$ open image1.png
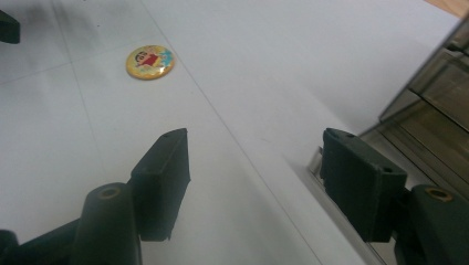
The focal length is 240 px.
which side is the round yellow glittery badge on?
left
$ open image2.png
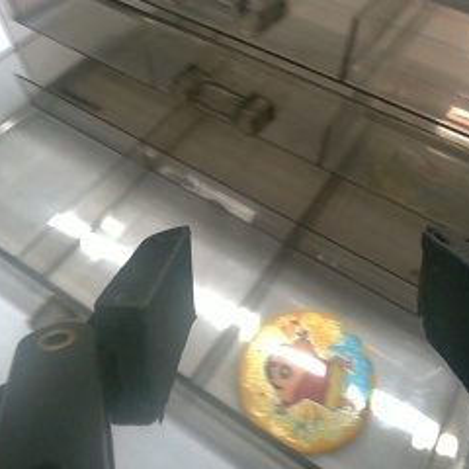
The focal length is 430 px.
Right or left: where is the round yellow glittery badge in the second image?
right
